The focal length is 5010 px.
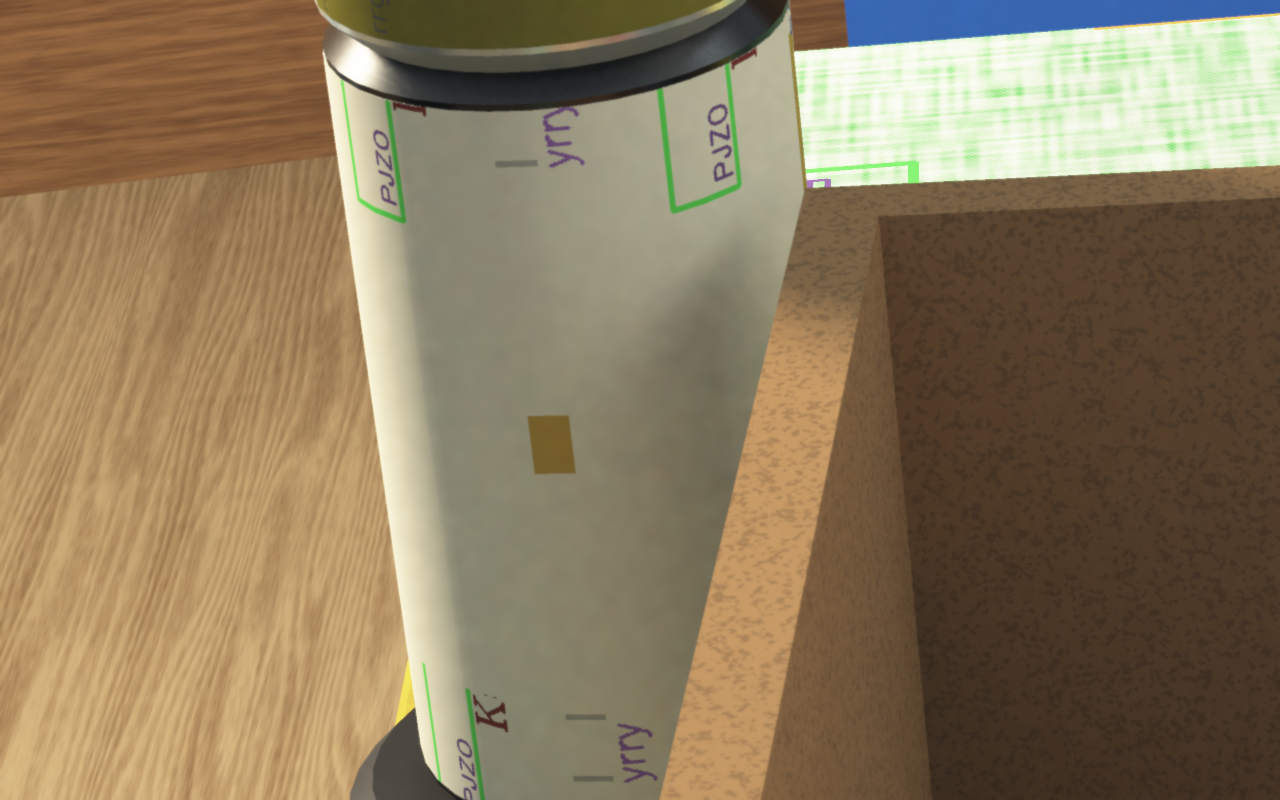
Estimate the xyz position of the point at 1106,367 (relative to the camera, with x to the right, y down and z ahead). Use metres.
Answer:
(0.063, -0.004, 0.681)

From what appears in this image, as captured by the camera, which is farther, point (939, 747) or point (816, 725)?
point (939, 747)

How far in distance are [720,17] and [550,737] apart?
0.360ft

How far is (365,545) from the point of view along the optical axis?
2695 mm

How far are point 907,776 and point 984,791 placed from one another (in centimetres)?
3.3

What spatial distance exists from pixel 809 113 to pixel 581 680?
465 mm

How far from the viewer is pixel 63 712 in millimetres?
2559

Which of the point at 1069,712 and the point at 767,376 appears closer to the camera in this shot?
the point at 767,376

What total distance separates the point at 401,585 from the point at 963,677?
0.285 feet

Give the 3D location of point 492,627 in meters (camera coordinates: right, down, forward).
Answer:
(-0.021, 0.033, 0.716)

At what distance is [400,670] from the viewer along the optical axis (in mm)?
2561

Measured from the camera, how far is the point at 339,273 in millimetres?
3033

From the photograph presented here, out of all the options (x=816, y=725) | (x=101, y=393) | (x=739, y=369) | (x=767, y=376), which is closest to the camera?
(x=816, y=725)

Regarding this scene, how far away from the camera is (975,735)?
70.9cm

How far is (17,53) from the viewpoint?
124.47 inches

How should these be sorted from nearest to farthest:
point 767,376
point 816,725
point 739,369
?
point 816,725 → point 767,376 → point 739,369

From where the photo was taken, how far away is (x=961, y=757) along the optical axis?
71.0cm

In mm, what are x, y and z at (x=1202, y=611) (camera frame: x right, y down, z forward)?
(78, 29, 696)

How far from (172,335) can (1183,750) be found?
7.543ft

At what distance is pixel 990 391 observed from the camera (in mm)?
685

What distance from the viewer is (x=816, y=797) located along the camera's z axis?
584 mm

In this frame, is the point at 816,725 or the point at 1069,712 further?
the point at 1069,712

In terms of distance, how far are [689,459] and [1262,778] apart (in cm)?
9.2
